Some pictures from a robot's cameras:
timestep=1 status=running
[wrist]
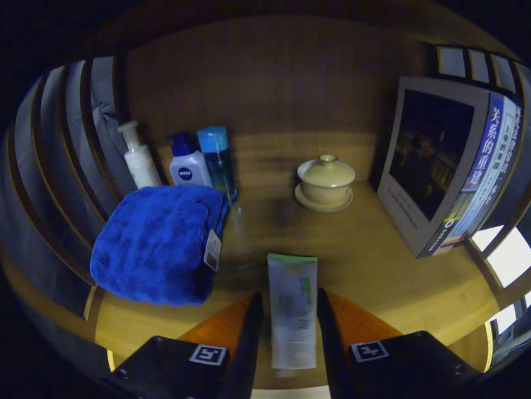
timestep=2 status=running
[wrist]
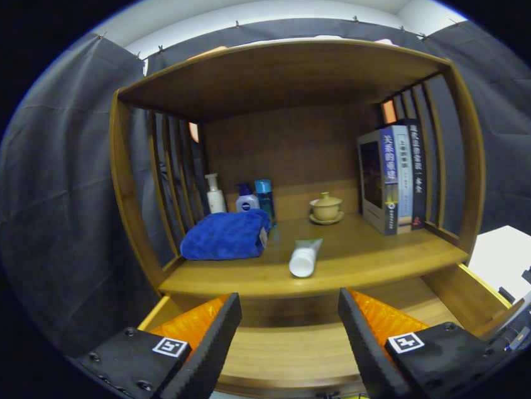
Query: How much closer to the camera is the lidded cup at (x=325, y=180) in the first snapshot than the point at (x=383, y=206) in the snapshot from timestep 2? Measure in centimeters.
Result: 9.8 cm.
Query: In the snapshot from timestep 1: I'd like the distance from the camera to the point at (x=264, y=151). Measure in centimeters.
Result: Roughly 34.4 cm.
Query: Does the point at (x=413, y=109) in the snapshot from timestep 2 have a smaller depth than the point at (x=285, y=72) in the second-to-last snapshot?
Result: No.
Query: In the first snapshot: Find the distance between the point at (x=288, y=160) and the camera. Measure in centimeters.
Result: Roughly 35.6 cm.
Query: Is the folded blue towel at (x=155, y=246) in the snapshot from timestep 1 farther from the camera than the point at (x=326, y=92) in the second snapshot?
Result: No.
